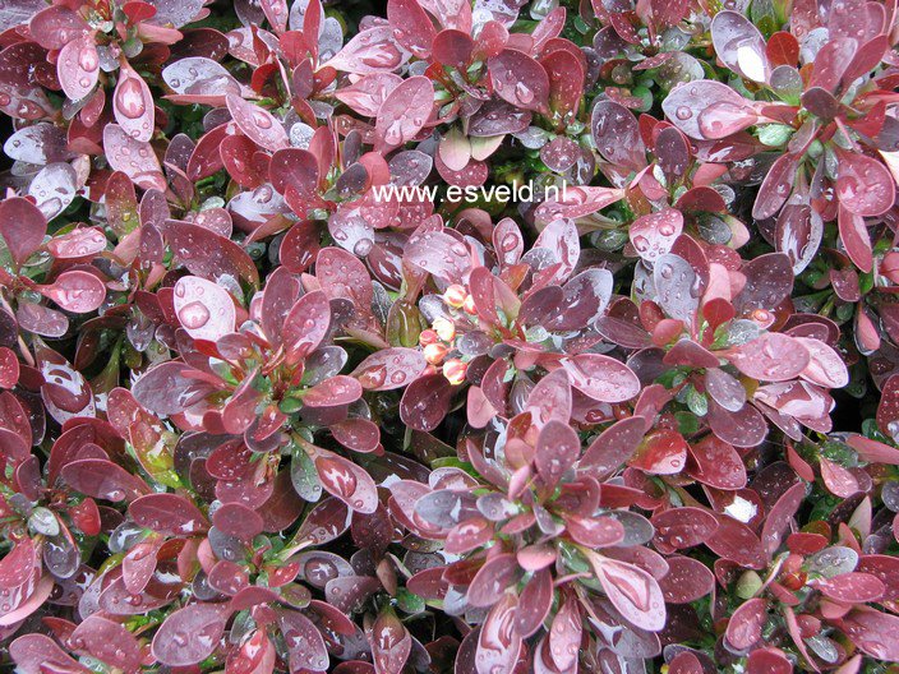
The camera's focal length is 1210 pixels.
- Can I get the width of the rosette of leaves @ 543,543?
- Roughly 4.9 centimeters.
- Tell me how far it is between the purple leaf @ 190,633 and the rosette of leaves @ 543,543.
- Roughly 7.0 centimeters.
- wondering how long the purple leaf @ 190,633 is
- Roughly 1.7 centimeters.
